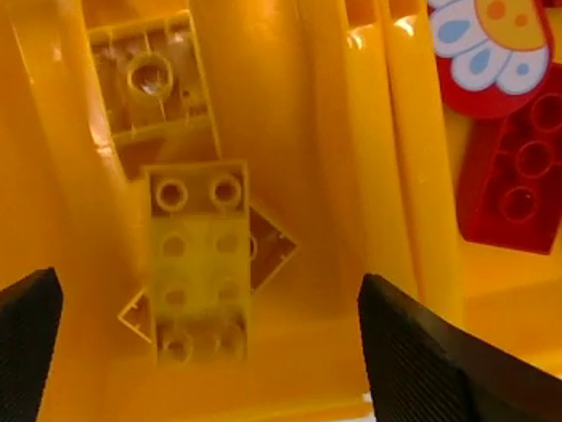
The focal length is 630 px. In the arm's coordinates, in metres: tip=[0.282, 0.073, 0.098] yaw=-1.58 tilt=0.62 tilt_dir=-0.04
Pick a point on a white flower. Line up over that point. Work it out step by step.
White flower: pixel (484, 10)
Where the gripper would land: (212, 212)
Error right in the picture: about 0.079 m
Error up in the picture: about 0.065 m
Picture right, in the arm's axes = (cos(yaw), sin(yaw)) = (cos(-1.58), sin(-1.58)) = (-0.009, -1.000)
Picture up, in the arm's axes = (-sin(yaw), cos(yaw)) = (1.000, -0.009)
Move = error right * picture right + error up * picture up = 0.079 * (-0.009, -1.000) + 0.065 * (1.000, -0.009) = (0.064, -0.080) m
Goal = tip + move = (0.282, 0.073) + (0.064, -0.080) = (0.346, -0.007) m
Distance to move = sqrt(0.064^2 + (-0.080)^2) = 0.102 m
Lined up before moving (within 0.02 m)? 0.102 >= 0.02, so no
